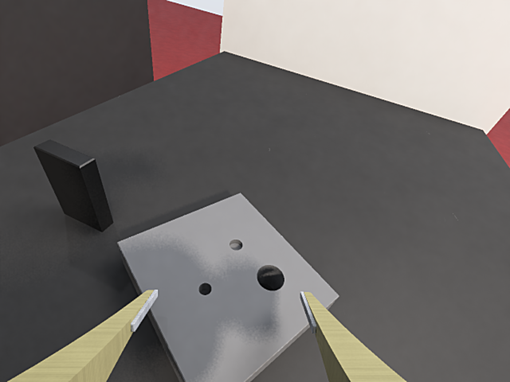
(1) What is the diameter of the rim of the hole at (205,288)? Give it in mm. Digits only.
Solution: 8
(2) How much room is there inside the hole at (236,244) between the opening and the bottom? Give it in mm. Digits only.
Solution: 5
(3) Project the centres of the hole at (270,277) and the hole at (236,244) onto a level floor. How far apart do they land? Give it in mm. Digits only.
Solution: 35
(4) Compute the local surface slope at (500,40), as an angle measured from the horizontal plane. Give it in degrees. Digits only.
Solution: 90
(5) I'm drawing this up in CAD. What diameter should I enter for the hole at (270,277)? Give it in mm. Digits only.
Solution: 20
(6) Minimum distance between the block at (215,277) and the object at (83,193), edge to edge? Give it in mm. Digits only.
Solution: 36
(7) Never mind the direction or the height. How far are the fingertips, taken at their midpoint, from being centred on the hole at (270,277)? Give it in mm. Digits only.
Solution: 37
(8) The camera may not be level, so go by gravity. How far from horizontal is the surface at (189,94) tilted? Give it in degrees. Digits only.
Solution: 0
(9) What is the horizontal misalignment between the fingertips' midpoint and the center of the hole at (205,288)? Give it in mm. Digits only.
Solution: 18
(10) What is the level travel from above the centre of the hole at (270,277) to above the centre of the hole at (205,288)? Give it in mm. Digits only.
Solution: 45
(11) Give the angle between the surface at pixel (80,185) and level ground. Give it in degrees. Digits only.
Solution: 90
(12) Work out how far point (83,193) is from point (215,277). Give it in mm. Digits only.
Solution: 114
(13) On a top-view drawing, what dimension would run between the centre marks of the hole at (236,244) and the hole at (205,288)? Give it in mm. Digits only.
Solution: 41
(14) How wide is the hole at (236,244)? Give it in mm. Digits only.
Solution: 10
